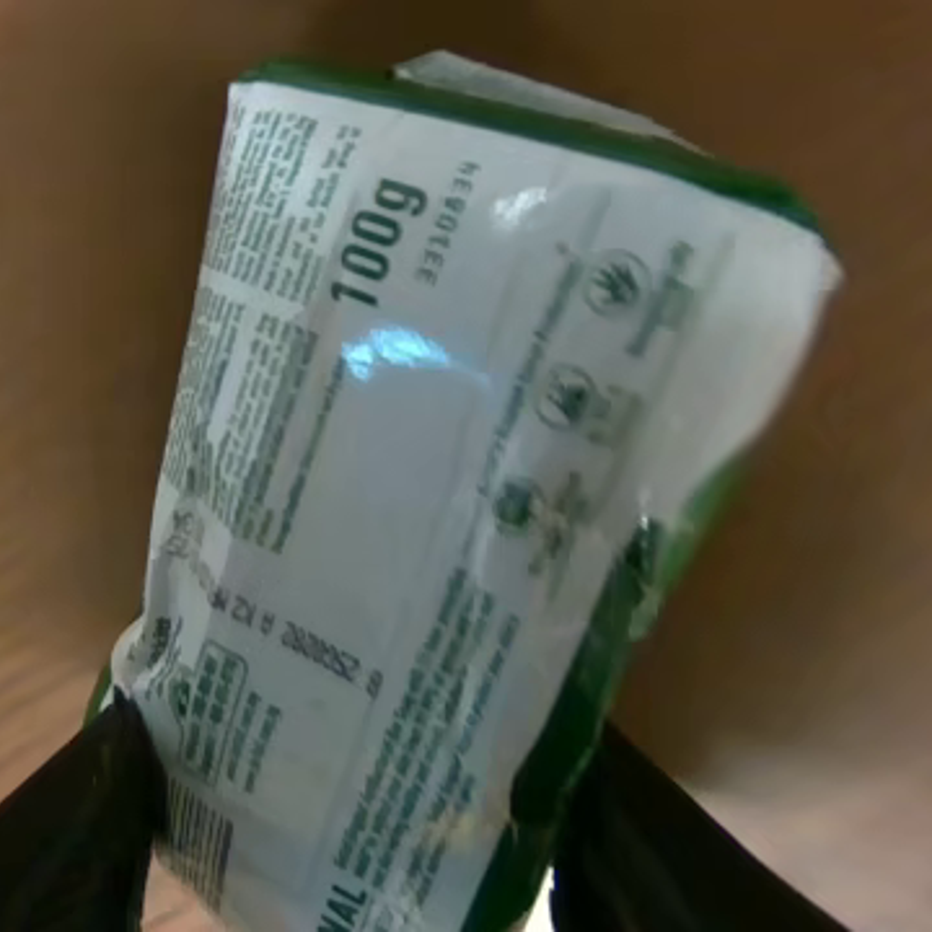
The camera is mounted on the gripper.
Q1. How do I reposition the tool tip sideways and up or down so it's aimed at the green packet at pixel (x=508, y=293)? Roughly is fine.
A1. Right by 12 mm, up by 56 mm

